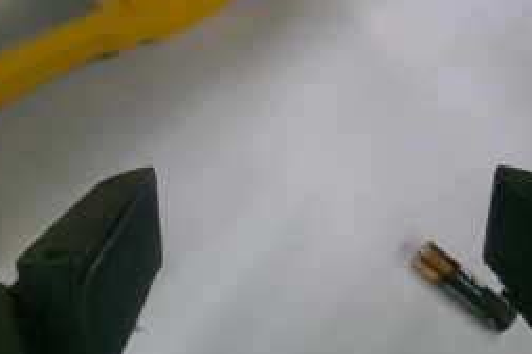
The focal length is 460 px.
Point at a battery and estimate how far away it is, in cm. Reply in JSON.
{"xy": [463, 285], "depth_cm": 20.2}
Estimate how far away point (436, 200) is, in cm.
23.7
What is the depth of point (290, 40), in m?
0.268
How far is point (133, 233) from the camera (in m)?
0.081
